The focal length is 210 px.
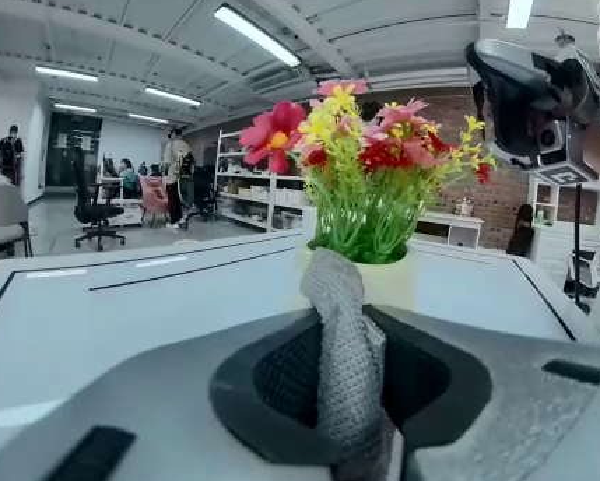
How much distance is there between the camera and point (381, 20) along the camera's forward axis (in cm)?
148.4

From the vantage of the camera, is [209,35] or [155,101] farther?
[155,101]

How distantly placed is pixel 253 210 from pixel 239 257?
13.858 feet

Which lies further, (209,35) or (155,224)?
(155,224)

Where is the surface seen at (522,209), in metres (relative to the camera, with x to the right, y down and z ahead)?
(2.495, -0.253, 1.586)

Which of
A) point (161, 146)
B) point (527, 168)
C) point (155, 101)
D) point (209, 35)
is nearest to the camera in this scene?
point (527, 168)

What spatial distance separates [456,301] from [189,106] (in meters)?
6.389

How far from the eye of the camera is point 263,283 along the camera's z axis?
10.93 inches

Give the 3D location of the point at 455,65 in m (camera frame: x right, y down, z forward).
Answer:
(2.113, -2.444, 1.819)

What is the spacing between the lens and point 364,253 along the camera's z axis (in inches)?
5.50

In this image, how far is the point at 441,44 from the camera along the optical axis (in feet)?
5.058

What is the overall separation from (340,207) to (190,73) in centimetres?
506.8

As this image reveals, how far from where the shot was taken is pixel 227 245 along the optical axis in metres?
0.410

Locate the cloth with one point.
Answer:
[343,330]

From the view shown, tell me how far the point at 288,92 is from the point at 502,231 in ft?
14.041

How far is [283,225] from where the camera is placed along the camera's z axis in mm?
3502

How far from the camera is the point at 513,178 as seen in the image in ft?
5.729

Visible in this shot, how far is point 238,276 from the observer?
29.1 centimetres
